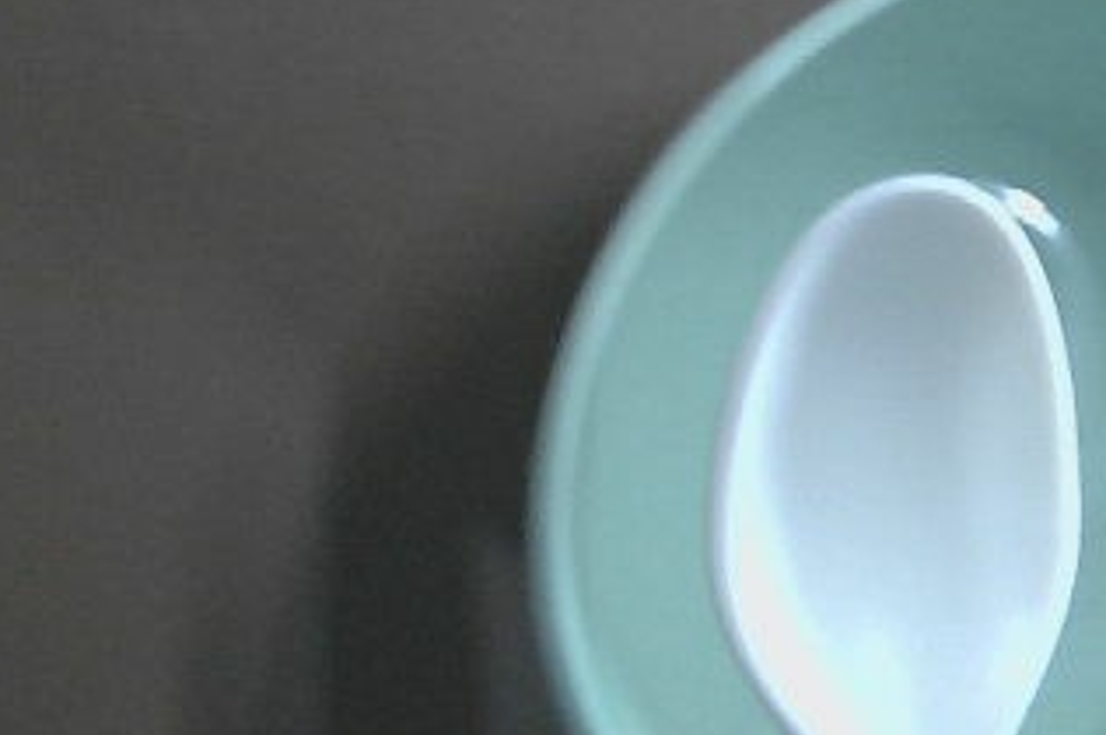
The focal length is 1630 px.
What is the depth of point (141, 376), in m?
0.219
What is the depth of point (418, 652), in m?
0.235
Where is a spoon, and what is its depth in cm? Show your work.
Location: (894, 495)
Endpoints: (719, 581), (1072, 581)
Size in pixels = 1072 - 719 = 353 px
Real size: about 3.1 cm
Distance from the camera = focal length * real size / size in pixels = 1630 * 3.1 / 353 = 14.3 cm
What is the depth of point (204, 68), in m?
0.215
